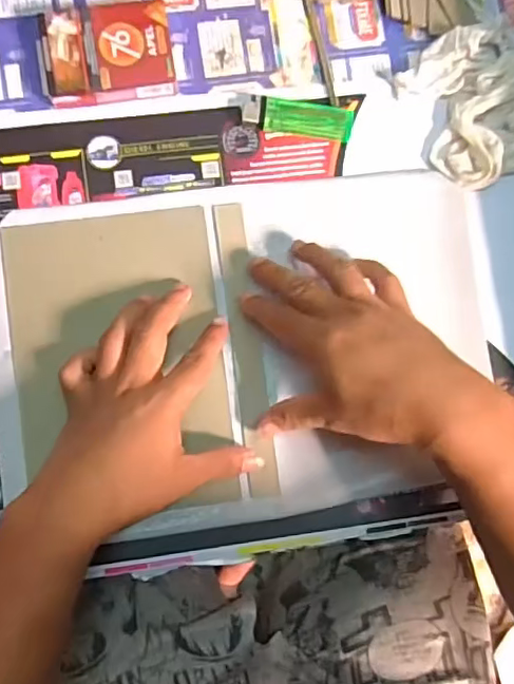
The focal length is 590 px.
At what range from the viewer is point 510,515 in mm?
315

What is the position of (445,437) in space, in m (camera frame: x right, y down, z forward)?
(0.103, 0.053, 0.322)

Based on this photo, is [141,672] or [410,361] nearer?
[410,361]

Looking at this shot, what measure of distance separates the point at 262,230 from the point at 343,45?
0.157 meters

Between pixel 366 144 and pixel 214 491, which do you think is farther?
pixel 366 144

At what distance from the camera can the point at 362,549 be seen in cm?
48.0

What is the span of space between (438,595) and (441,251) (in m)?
0.265

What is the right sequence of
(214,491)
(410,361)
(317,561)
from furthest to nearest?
(317,561) > (214,491) > (410,361)

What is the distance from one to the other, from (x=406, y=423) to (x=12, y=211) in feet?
1.005

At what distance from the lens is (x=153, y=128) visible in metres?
0.436

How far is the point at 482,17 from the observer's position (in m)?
0.462

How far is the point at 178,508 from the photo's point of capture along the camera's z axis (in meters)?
0.397

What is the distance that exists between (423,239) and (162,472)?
25.4cm

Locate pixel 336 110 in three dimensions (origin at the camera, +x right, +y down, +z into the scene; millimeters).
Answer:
(58, -170, 443)

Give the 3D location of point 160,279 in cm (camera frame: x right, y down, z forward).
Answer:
(-6.9, -4.4, 42.2)

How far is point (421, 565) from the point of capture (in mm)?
462

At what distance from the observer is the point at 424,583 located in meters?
0.455

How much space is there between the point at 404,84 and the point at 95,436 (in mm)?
339

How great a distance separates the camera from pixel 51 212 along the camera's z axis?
42.0cm

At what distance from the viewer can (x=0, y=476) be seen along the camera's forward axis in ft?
1.295

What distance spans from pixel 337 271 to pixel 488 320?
0.132m

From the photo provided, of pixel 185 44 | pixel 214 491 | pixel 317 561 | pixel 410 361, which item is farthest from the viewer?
pixel 317 561

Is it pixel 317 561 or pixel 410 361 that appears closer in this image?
pixel 410 361
